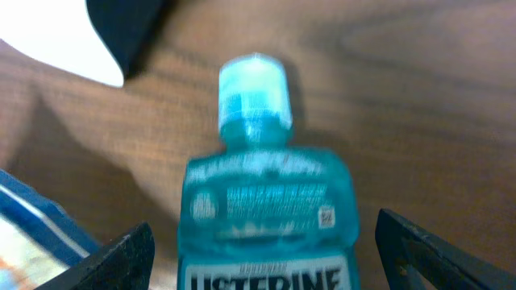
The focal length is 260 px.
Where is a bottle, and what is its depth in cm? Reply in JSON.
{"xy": [268, 230], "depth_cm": 8.2}
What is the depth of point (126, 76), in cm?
15.3
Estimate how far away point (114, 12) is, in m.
0.12
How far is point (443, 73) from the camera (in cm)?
13.8
